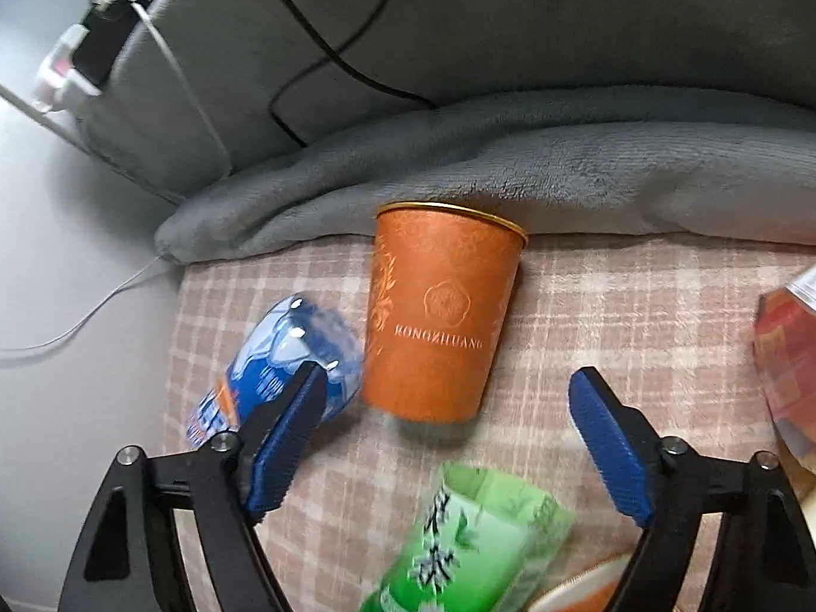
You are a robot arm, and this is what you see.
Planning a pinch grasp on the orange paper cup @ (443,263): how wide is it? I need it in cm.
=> About 5.7 cm across.
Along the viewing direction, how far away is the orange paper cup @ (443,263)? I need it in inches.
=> About 5.4 in.
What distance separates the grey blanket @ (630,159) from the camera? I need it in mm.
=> It's about 138 mm away.
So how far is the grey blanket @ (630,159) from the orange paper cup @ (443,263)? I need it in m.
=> approx 0.093 m
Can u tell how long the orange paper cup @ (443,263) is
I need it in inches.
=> I'd say 3.3 in.
